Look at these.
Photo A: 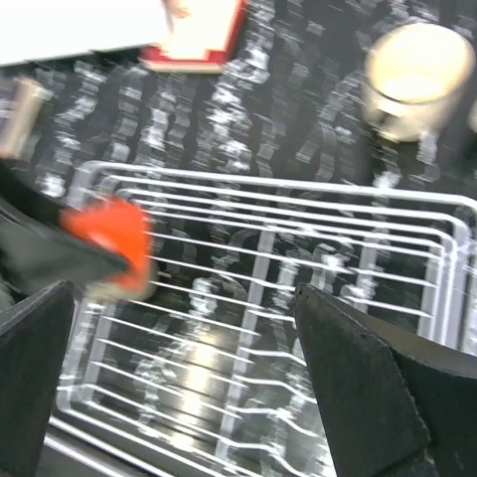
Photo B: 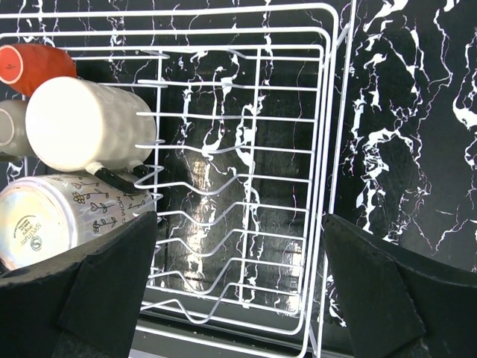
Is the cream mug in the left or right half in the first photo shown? right
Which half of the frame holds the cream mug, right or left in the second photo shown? left
